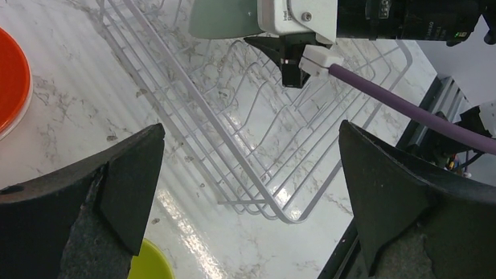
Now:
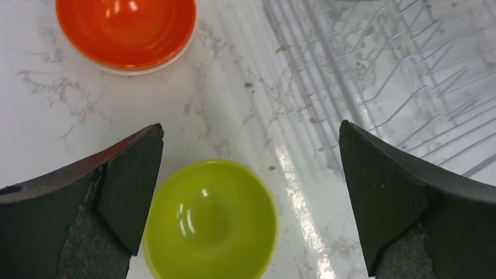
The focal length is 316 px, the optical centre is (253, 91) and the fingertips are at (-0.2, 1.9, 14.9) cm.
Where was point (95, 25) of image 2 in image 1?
out of view
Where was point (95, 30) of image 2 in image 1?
out of view
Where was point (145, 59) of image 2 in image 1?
out of view
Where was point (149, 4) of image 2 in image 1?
out of view
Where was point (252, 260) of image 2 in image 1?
out of view
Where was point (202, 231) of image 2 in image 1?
out of view
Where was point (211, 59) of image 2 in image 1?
[59, 118]
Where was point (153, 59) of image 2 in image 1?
out of view
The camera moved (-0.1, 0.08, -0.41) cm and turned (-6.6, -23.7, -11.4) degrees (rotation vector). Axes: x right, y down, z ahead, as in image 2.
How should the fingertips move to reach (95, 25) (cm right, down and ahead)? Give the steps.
Match in image 1: out of view, so can't triangulate
Estimated depth ≈ 27.6 cm
Right of the camera ≈ -14.0 cm
Down from the camera ≈ -5.8 cm
Offset = (right, down, depth) − fingertips = (-14.0, -5.8, 27.6) − (-0.2, 1.9, 14.9) = (-13.8, -7.7, 12.7) cm
Is that point where the fingertips would close? no
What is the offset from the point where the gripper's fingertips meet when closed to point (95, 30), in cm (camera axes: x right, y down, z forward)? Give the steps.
Match in image 1: out of view, so can't triangulate
Estimated depth ≈ 27.5 cm
Right of the camera ≈ -13.9 cm
Down from the camera ≈ -5.4 cm
Offset = (right, down, depth) − fingertips = (-13.9, -5.4, 27.5) − (-0.2, 1.9, 14.9) = (-13.7, -7.3, 12.6) cm
Is that point where the fingertips would close? no
